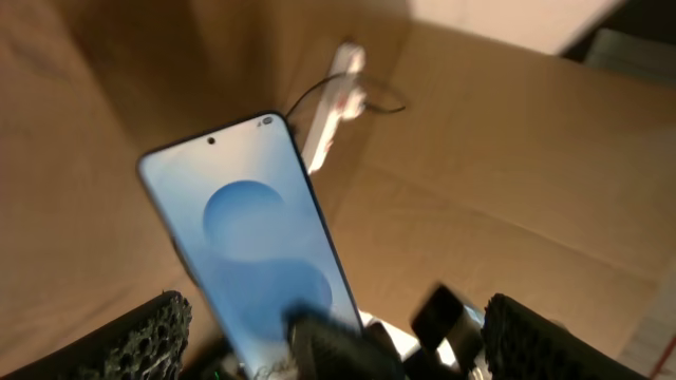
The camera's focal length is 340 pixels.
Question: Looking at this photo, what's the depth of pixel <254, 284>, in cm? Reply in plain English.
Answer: The distance from the camera to pixel <254, 284> is 18.5 centimetres.

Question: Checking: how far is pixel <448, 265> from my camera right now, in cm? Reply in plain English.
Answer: Pixel <448, 265> has a depth from the camera of 94.9 centimetres.

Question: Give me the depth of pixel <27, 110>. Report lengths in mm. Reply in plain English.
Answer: The z-distance from the camera to pixel <27, 110> is 186 millimetres.

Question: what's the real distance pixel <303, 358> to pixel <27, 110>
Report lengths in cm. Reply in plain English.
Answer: The segment joining pixel <303, 358> and pixel <27, 110> has a length of 20.5 centimetres.

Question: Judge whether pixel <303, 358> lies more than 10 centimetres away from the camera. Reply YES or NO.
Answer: YES.

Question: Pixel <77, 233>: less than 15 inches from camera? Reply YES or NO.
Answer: YES.

